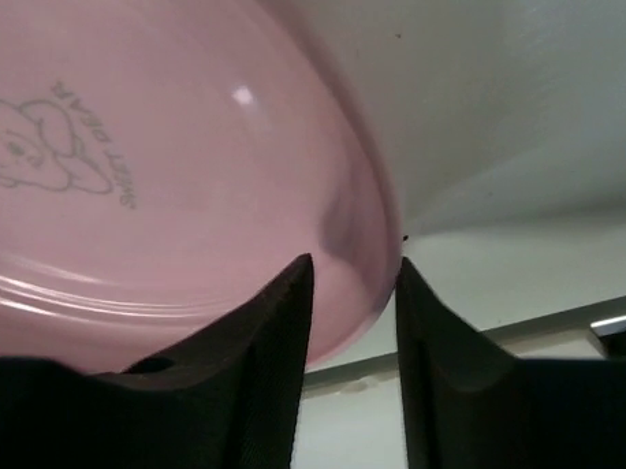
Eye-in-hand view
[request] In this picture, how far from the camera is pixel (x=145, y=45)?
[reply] 114 mm
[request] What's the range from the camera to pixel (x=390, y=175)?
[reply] 135 mm
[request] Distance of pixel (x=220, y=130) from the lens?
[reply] 131 mm
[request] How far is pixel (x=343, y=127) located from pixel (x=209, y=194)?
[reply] 47 mm
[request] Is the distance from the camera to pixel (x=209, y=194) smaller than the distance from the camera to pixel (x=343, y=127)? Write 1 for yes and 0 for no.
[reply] 0
